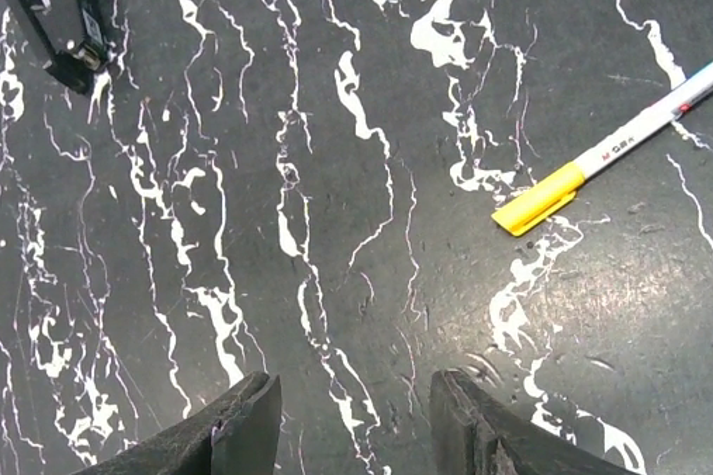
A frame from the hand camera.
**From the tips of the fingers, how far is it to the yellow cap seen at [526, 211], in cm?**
Around 14.1 centimeters

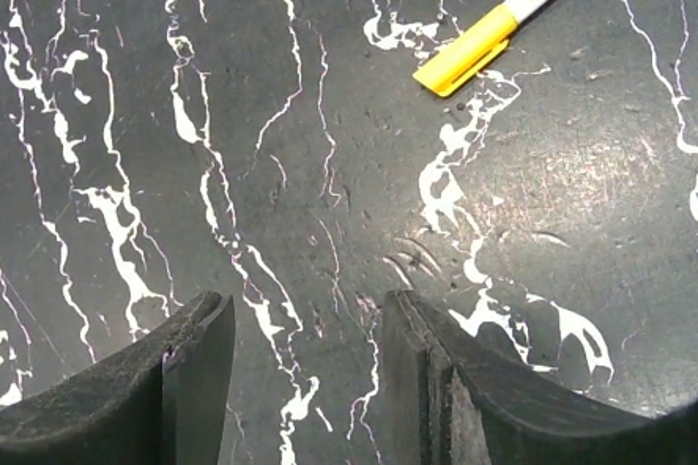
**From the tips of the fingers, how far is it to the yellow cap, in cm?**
Around 13.8 centimeters

